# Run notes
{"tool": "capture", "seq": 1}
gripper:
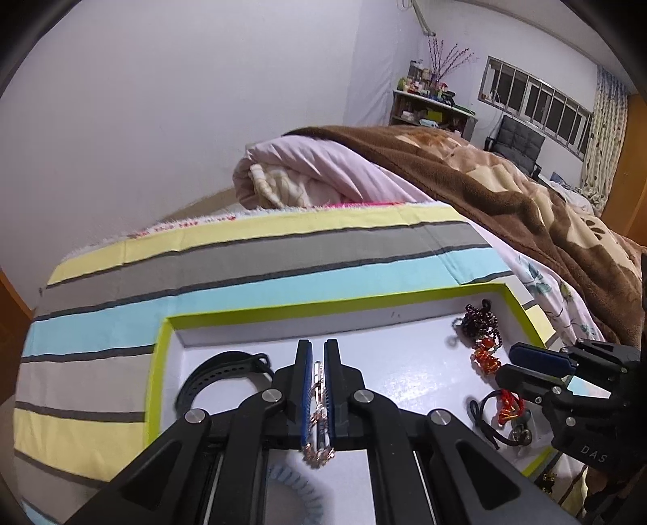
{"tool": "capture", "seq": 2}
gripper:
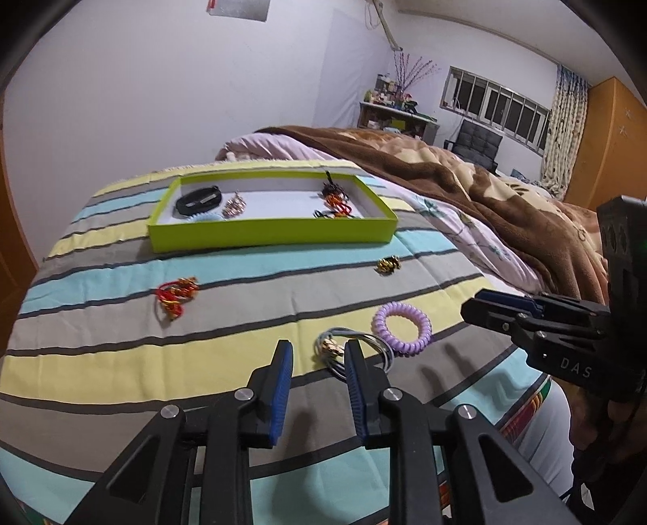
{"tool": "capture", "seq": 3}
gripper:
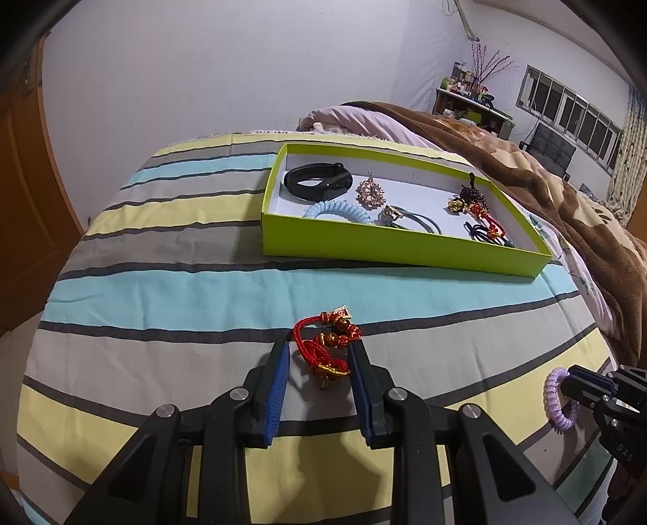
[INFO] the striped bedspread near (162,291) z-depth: 14.1 cm
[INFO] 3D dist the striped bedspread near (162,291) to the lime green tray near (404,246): 16.8 cm
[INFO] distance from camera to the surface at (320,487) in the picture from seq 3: 8.4 cm
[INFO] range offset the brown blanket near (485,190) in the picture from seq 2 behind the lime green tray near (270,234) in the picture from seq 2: 41.6 cm
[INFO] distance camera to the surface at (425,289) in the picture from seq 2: 24.6 cm
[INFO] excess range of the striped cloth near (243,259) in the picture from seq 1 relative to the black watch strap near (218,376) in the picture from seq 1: 8.9 cm
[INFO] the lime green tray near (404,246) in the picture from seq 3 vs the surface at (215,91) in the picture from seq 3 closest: the lime green tray near (404,246) in the picture from seq 3
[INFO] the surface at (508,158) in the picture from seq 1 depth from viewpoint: 147.1 cm
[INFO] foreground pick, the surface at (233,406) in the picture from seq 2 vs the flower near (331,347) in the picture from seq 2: the surface at (233,406) in the picture from seq 2
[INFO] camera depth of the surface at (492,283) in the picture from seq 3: 18.1 cm
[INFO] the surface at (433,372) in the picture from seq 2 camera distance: 17.2 cm
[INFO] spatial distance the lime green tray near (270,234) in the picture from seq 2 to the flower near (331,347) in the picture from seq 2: 13.8 cm
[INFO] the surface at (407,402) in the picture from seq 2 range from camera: 7.1 cm
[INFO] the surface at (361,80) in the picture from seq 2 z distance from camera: 178.9 cm
